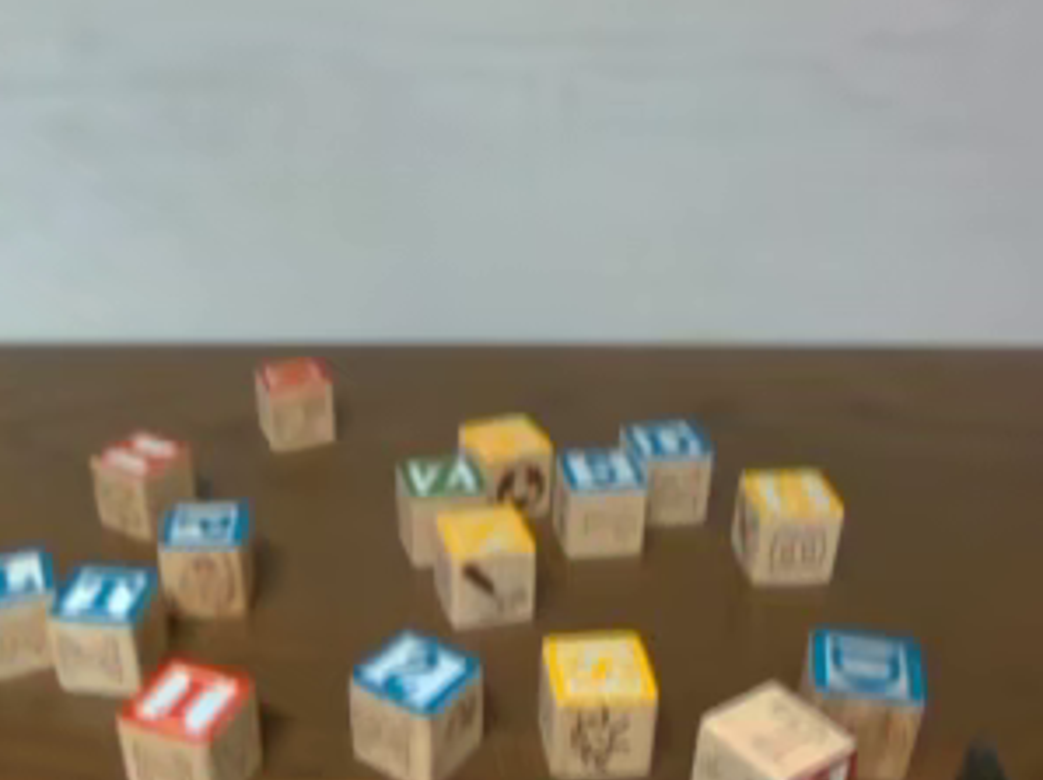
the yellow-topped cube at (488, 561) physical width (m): 0.032
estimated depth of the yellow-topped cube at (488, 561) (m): 0.383
